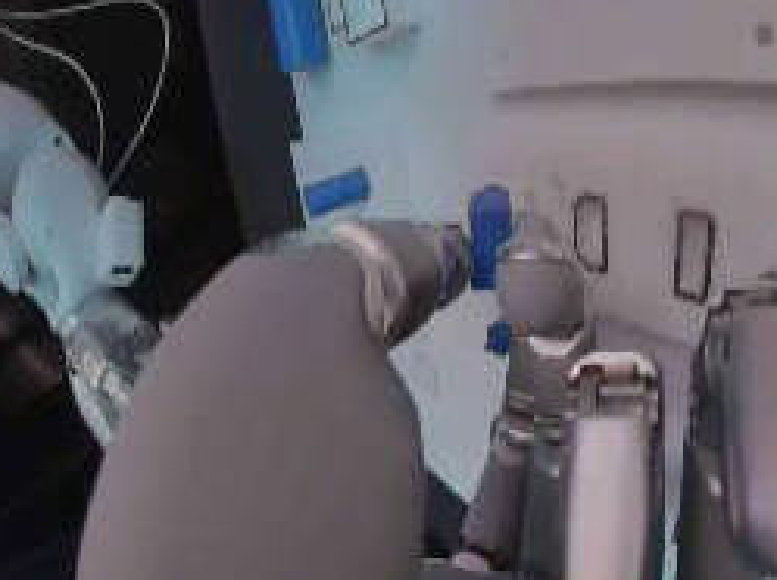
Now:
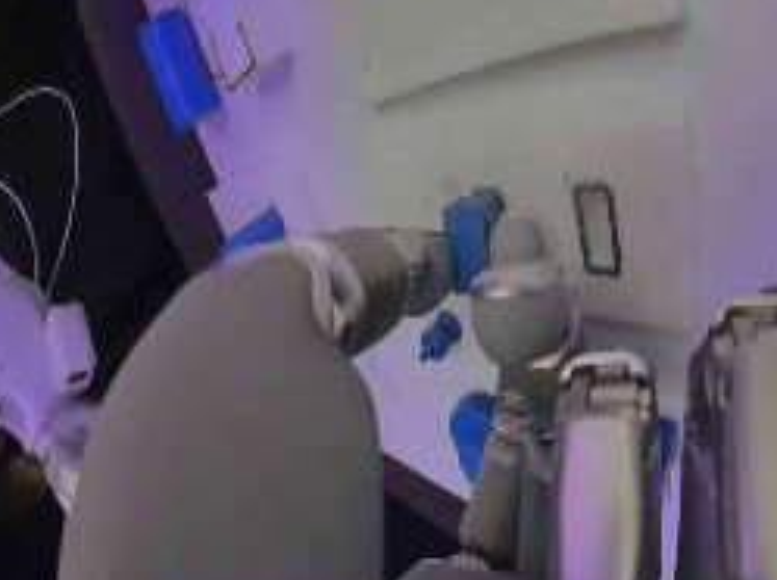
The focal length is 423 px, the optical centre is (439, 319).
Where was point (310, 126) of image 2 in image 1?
[424, 99]
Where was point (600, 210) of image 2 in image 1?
[700, 239]
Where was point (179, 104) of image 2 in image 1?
[291, 45]
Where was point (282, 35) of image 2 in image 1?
[418, 5]
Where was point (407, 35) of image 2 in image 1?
[549, 37]
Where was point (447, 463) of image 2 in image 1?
[474, 471]
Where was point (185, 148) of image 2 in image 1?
[277, 95]
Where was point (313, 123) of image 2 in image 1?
[428, 97]
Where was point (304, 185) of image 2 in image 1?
[401, 155]
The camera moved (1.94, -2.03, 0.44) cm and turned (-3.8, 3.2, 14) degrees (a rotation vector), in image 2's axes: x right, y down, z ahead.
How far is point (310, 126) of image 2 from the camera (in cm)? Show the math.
Same point in image 1: (424, 99)
Lens distortion: too large to triangulate
Depth: about 18.0 cm
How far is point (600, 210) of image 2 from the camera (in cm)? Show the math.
Same point in image 1: (700, 239)
Lens distortion: too large to triangulate
Depth: about 11.0 cm
